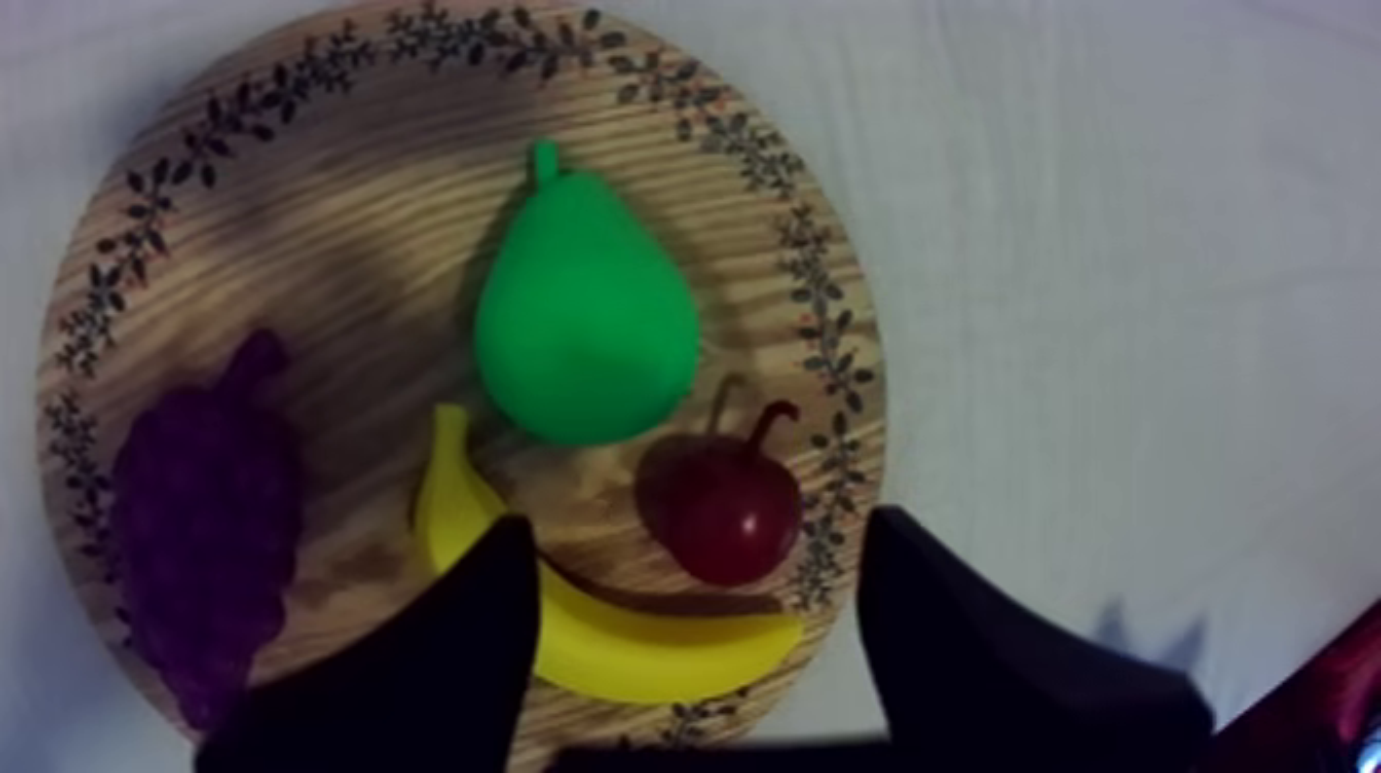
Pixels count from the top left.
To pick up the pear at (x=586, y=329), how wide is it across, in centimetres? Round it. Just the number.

7

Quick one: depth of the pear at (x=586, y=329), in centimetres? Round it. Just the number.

23

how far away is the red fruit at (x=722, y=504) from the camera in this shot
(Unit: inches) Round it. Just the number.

11

